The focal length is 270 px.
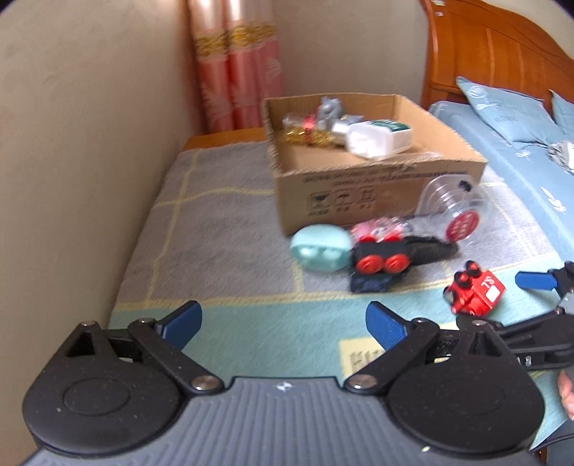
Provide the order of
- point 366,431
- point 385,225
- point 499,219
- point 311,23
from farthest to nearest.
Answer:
point 311,23, point 499,219, point 385,225, point 366,431

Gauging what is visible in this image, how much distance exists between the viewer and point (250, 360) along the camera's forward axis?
195 mm

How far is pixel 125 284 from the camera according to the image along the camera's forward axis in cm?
24.9

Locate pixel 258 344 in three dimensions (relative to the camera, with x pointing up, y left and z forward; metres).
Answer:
(-0.083, 0.021, 0.204)

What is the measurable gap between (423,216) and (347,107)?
24.8 cm

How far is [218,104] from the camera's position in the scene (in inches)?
21.02

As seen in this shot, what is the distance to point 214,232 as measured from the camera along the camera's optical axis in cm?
28.9

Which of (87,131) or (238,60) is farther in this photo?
(238,60)

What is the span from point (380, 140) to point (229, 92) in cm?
38.4

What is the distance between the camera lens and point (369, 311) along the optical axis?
131 millimetres

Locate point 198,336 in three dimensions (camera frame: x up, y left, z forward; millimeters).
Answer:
(-81, 73, 209)

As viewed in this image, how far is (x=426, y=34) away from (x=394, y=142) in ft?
3.81

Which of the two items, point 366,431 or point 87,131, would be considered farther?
point 87,131

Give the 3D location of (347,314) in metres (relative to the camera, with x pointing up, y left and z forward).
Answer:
(-0.062, -0.053, 0.217)

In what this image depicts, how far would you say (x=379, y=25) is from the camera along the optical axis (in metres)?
0.87

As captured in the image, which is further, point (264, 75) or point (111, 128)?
point (264, 75)

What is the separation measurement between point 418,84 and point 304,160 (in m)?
1.20

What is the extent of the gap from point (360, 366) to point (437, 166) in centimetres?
20.5

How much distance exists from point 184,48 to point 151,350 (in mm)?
615

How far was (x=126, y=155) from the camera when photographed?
288 mm

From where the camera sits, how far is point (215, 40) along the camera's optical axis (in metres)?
0.42

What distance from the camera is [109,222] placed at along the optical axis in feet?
0.83

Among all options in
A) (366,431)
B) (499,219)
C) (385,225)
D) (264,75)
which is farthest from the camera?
(264,75)
